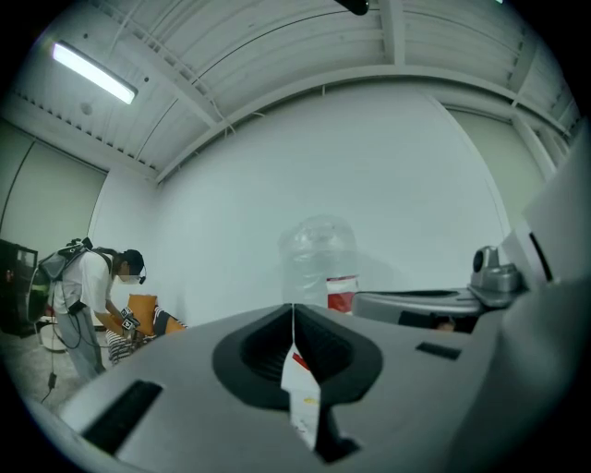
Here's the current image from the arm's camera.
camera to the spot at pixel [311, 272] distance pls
It's roughly 14.7 inches from the lens.
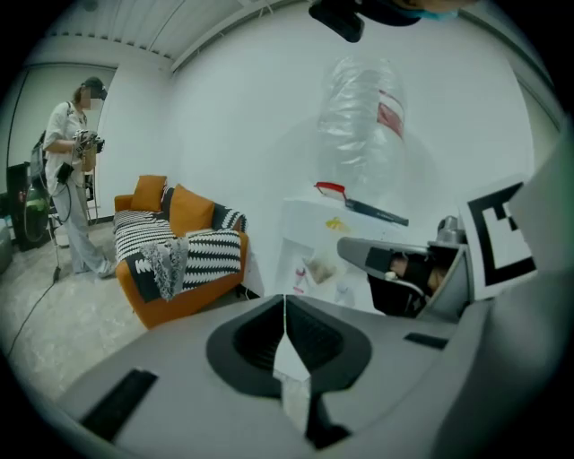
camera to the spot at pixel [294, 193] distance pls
It's roughly 25.9 inches from the lens.
